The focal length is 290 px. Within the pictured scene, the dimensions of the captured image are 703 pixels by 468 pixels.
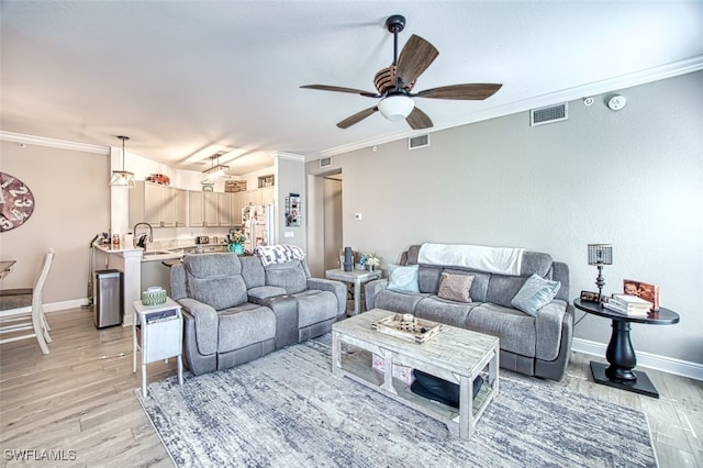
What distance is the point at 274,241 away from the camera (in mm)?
5676

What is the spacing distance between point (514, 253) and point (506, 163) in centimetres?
109

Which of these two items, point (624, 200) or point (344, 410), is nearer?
point (344, 410)

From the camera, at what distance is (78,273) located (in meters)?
4.85

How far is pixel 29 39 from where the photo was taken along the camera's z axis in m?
2.12

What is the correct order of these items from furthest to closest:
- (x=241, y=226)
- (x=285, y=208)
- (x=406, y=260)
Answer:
(x=241, y=226) > (x=285, y=208) > (x=406, y=260)

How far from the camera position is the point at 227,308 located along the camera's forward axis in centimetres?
316

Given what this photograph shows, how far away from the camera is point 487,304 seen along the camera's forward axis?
10.3 feet

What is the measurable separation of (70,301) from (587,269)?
7.24 metres

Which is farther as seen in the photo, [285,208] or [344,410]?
[285,208]

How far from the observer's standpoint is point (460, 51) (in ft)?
7.70

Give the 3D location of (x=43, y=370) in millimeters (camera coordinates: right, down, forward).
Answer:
(-2890, 1283, 2758)

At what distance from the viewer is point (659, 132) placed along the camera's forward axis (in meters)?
2.71

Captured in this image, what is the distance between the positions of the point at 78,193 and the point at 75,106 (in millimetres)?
2240

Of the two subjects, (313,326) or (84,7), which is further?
(313,326)

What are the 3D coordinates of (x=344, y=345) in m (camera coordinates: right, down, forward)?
(-0.08, 1.22, 3.21)

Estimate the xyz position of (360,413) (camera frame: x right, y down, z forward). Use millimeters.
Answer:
(67, 1286, 2105)

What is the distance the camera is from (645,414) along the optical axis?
2.09 meters

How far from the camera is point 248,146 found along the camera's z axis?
16.5 feet

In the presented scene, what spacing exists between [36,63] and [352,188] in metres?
3.84

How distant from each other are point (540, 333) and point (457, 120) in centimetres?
271

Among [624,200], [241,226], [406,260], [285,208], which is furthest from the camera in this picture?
[241,226]

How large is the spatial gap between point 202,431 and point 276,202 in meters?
4.13
